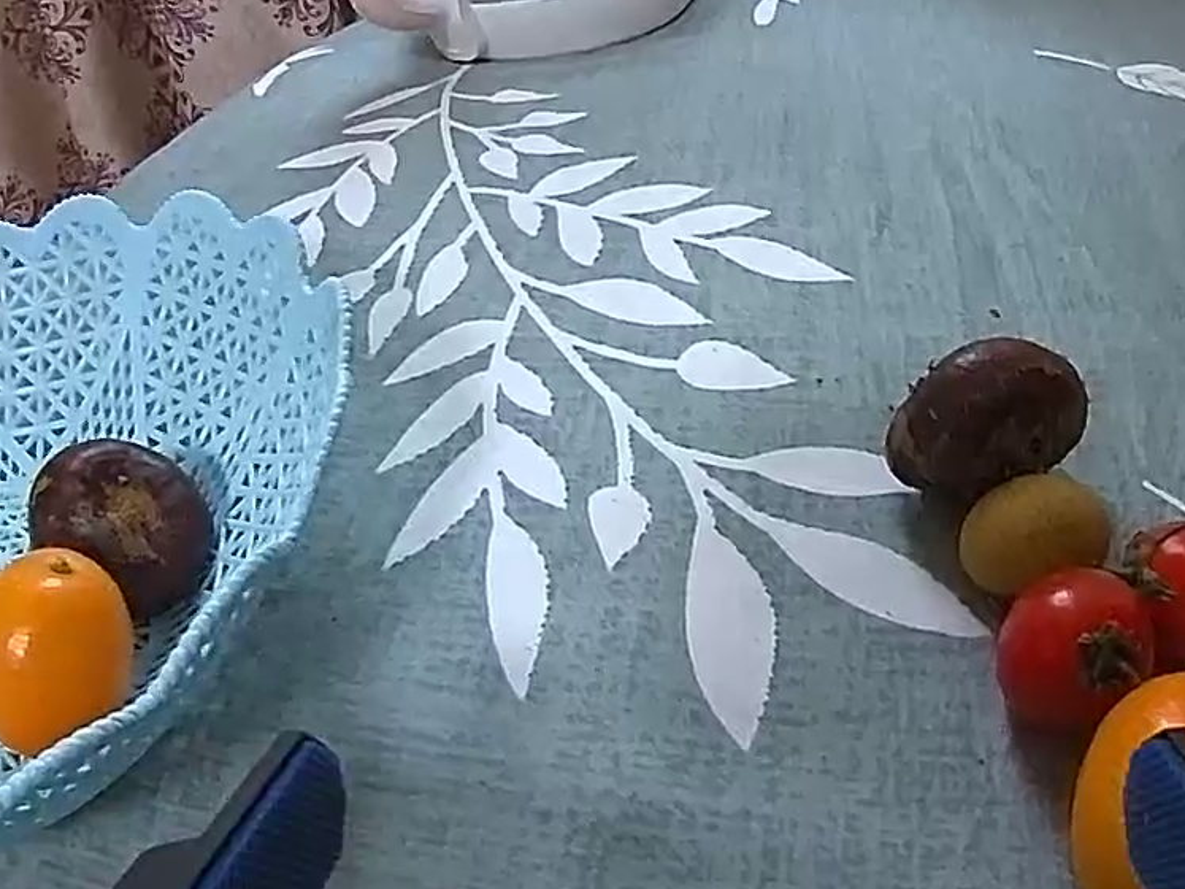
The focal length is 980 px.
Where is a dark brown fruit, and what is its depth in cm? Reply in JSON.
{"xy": [995, 413], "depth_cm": 18.4}
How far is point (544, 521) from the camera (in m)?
0.210
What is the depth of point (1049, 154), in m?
0.319
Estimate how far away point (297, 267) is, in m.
0.211
